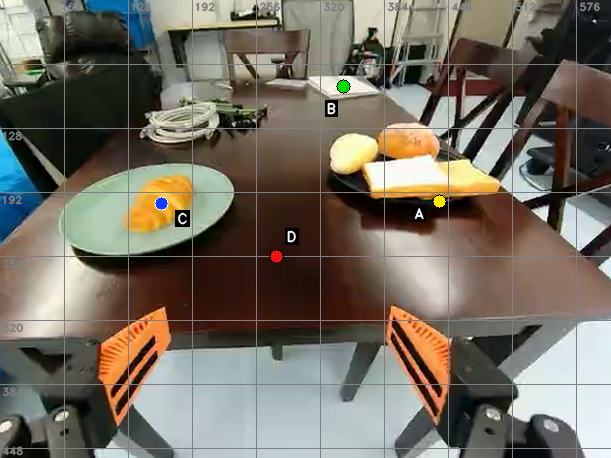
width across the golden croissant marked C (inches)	2.6
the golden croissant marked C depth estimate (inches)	15.6
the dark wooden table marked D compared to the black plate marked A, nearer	dark wooden table
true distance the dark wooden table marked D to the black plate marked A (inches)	10.5
